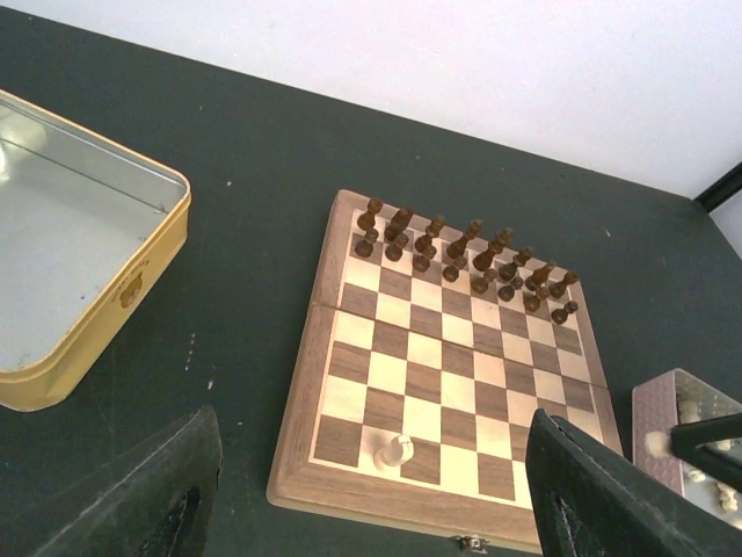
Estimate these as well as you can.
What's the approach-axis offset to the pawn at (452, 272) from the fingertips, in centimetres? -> ~31.6 cm
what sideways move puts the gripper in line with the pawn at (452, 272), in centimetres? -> 6.9 cm to the right
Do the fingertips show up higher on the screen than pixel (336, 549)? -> Yes
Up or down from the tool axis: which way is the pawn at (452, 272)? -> Down
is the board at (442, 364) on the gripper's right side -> Yes
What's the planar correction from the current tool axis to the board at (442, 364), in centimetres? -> 5.3 cm to the right, 15.1 cm down
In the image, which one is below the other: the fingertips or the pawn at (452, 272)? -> The fingertips
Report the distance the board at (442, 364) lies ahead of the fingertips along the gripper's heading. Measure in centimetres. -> ~23.6 cm
